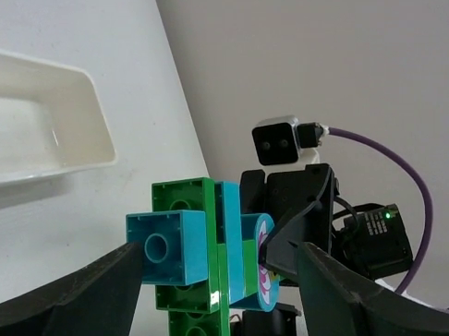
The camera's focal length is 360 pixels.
the blue brick at pixel (172, 236) observed depth: 6.1 in.
gripper tip distance to the green brick at pixel (182, 195): 1.5 in.
axial distance tip to the white tray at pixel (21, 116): 8.0 in.
left/right shift for the blue brick at pixel (172, 236): 0.9 in left.
the white tray horizontal side vs hand: Left.
